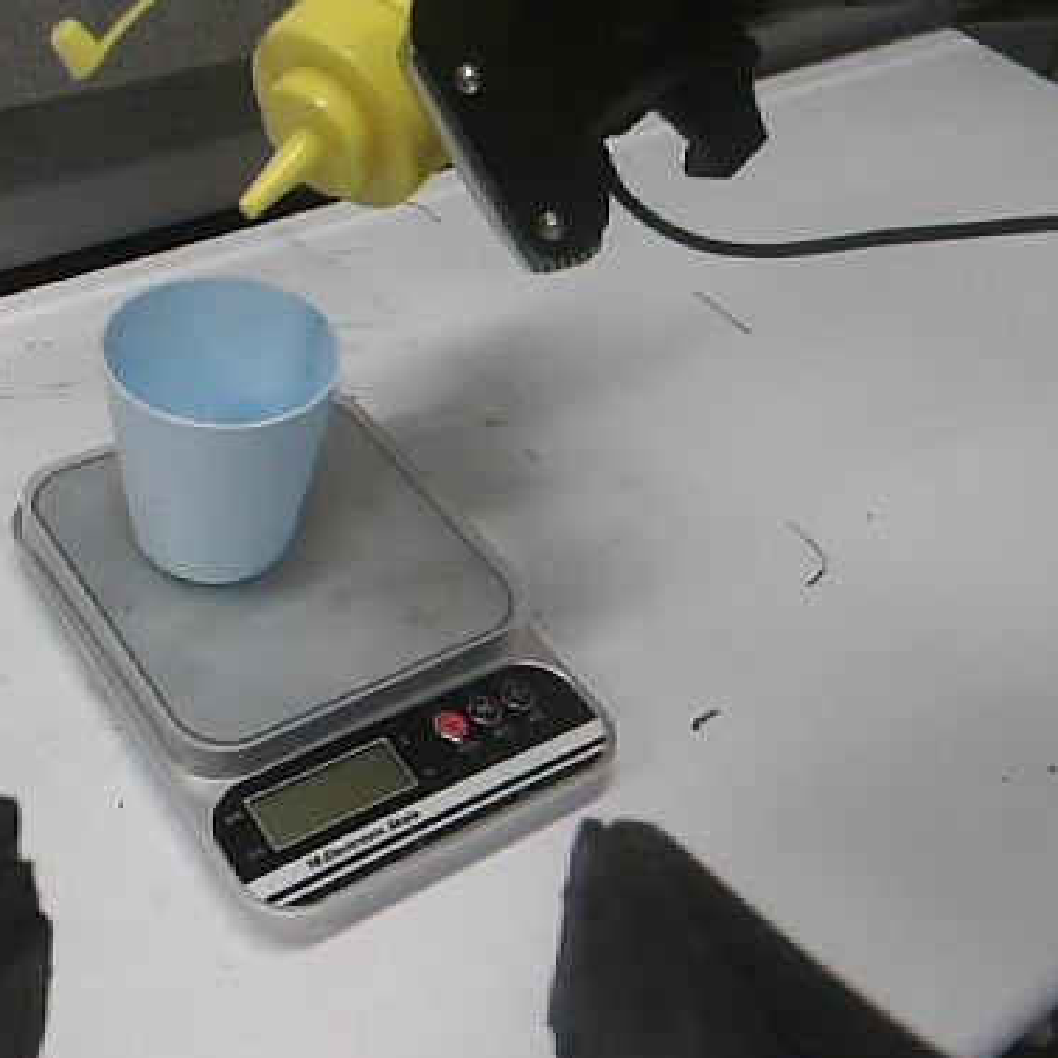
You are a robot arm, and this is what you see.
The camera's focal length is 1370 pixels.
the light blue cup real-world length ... 4.0 in.
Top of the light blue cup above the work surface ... 4.8 in.
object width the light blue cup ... 2.5 in.
